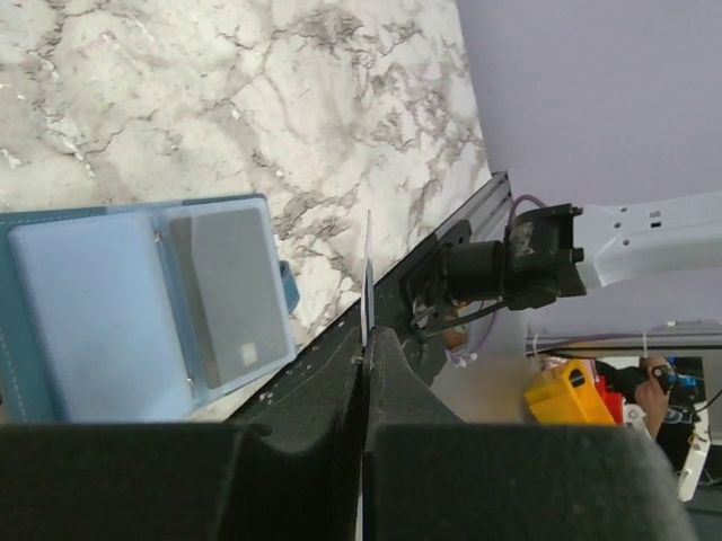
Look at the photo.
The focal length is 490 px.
1. Depth to point (686, 212), please. Tell me briefly.
It's roughly 0.377 m from the lens.
2. How much distance separates the camera from point (376, 122)? Tell me briefly.
0.436 m, roughly.
3. What's farther from the viewpoint: point (513, 200) or point (635, 388)? Tell me briefly.
My answer is point (635, 388).
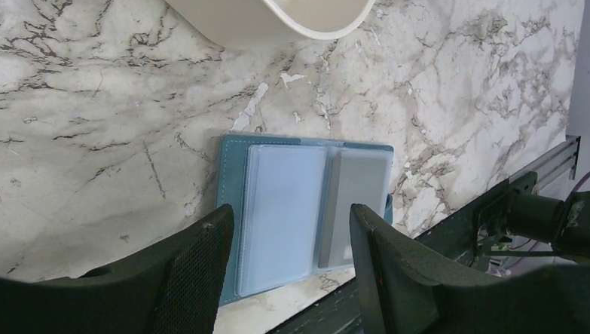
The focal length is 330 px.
4. Depth to point (79, 206), please. Tell me briefly.
It's roughly 0.155 m from the lens.
5. How much distance separates the camera from point (167, 27)? Tell me briefly.
0.163 m, roughly.
6. What's farther from the viewpoint: point (202, 318) or point (406, 108)? Tell me briefly.
My answer is point (406, 108).
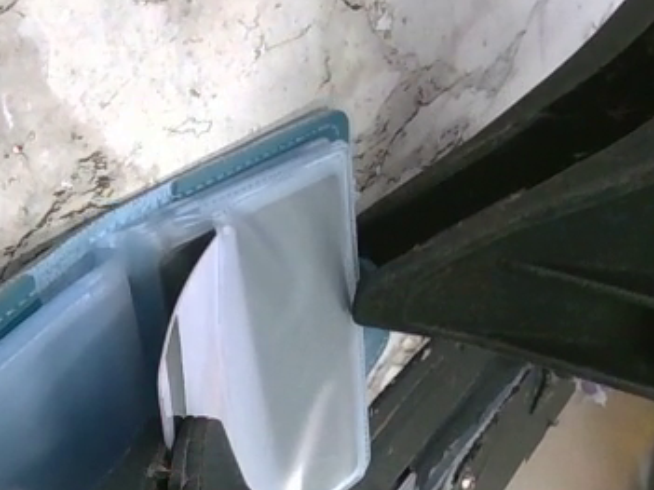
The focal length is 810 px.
7. Depth to point (472, 202), please. Tell me briefly.
It's roughly 0.215 m from the lens.
8. How much distance separates the camera from point (641, 433)? Tell me briefly.
0.644 m, roughly.
9. What's farther from the viewpoint: point (95, 174) or point (595, 274)? Tell me briefly.
My answer is point (595, 274).
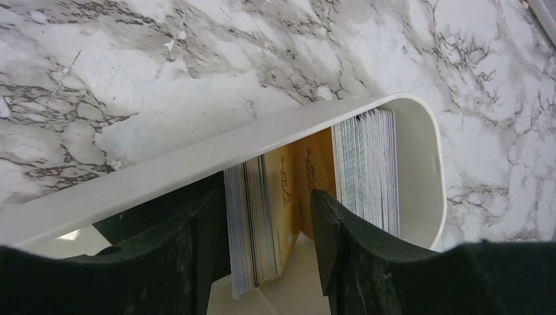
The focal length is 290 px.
10. Depth to point (231, 68), please. Tell me briefly.
It's roughly 0.181 m from the lens.
11. How much distance separates the camera from point (319, 90)? Tell me briefly.
0.213 m, roughly.
12. What's farther from the viewpoint: point (50, 113) or point (94, 286)? Tell me briefly.
My answer is point (50, 113).
